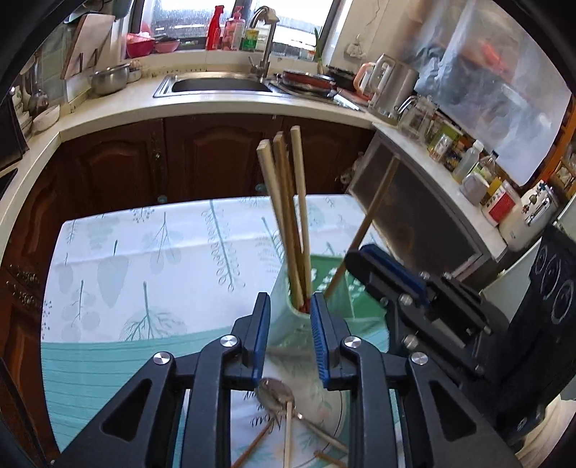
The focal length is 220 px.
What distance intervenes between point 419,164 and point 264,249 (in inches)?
23.81

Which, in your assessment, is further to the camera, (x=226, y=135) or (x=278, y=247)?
(x=226, y=135)

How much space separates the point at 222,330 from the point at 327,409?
185 millimetres

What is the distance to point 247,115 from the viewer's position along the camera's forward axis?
60.5 cm

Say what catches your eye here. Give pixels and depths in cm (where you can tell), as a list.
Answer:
- plate [334, 410]: 23.9 cm
- sink [219, 84]: 74.0 cm
- metal cabinet [417, 215]: 67.7 cm
- pale green utensil holder [288, 306]
- leaning chopstick [367, 223]
- teal mat [90, 381]

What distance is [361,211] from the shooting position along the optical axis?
1.710ft

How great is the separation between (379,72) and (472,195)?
0.703m

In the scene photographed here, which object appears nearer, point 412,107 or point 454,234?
point 454,234

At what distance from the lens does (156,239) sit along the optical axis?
33.7cm

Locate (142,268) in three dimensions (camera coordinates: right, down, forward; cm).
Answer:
(-23.0, 3.8, 29.9)

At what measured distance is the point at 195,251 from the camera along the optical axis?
345 mm

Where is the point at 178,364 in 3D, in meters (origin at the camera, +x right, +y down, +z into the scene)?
(-0.042, 0.046, 0.069)

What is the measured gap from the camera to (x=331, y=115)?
70.4 cm

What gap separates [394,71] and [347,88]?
15.83 inches

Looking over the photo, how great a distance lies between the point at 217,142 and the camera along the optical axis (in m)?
0.645

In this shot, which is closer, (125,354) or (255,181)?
(125,354)

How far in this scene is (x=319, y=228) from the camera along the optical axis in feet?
1.461

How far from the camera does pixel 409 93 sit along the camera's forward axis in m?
0.728
